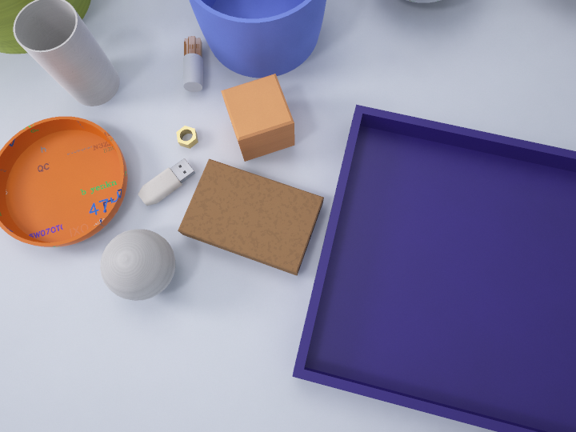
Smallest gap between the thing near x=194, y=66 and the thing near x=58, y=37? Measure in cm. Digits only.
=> 5
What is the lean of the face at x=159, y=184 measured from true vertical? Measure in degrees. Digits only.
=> 90
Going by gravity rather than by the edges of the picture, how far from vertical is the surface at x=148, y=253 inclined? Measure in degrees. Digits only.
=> 55
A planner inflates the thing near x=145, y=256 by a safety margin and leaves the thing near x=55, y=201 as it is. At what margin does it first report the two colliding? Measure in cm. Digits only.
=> 2
